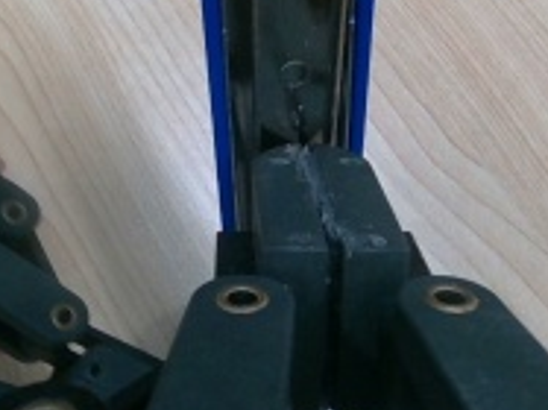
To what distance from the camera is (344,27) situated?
0.318 ft

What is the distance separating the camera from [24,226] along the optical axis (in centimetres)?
12.1

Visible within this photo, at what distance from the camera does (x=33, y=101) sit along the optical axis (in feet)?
0.675

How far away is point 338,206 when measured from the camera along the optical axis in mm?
85

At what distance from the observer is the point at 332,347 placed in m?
0.082

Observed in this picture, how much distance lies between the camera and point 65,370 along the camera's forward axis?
0.409ft

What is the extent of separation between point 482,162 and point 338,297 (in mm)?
141

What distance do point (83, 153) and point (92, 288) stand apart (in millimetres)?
44

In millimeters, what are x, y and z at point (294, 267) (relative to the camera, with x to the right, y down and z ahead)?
(2, 8, 78)

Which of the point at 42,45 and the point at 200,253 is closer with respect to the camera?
the point at 200,253

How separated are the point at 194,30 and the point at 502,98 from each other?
10.8 cm

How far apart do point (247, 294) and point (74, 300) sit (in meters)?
0.060

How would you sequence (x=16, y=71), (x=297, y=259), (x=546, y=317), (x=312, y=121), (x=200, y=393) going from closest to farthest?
(x=200, y=393), (x=297, y=259), (x=312, y=121), (x=546, y=317), (x=16, y=71)

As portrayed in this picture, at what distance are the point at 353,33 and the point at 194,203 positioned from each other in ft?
0.346

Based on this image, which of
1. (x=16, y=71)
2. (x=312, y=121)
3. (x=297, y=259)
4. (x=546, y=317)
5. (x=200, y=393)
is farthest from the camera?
(x=16, y=71)

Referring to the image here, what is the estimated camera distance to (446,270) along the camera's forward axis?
7.39 inches

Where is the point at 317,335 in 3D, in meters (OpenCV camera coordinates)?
(0.005, 0.016, 0.081)

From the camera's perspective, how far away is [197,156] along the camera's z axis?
0.657 feet

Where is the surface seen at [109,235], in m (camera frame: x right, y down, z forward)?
(-0.048, 0.009, 0.187)

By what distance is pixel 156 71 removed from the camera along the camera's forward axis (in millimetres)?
213

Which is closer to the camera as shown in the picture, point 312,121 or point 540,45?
point 312,121

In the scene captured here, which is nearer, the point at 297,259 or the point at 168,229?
the point at 297,259

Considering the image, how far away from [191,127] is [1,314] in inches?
4.06
